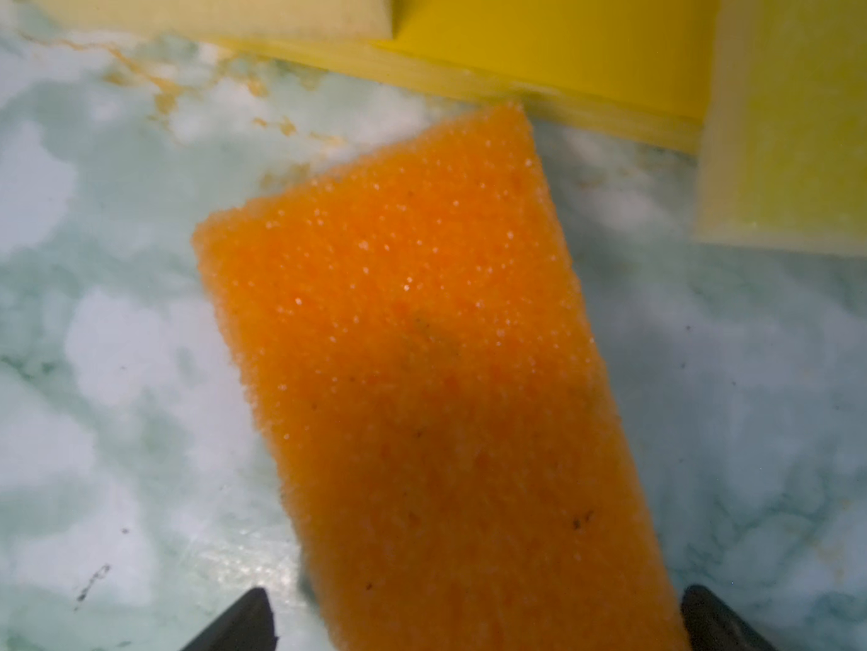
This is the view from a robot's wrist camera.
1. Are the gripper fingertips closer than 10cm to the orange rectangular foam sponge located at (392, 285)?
Yes
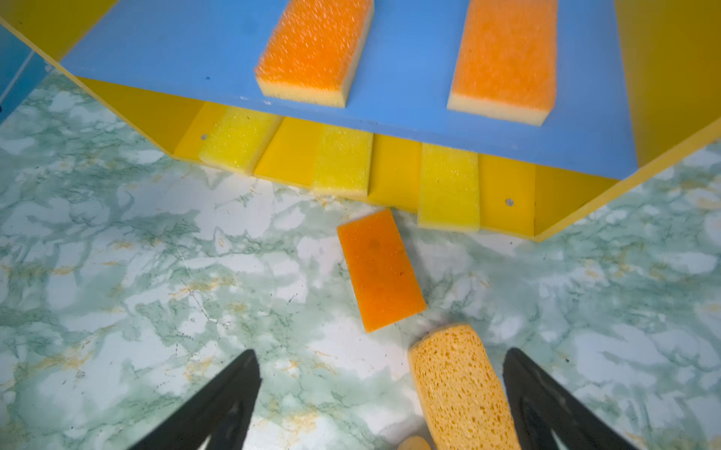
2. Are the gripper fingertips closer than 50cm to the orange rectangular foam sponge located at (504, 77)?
Yes
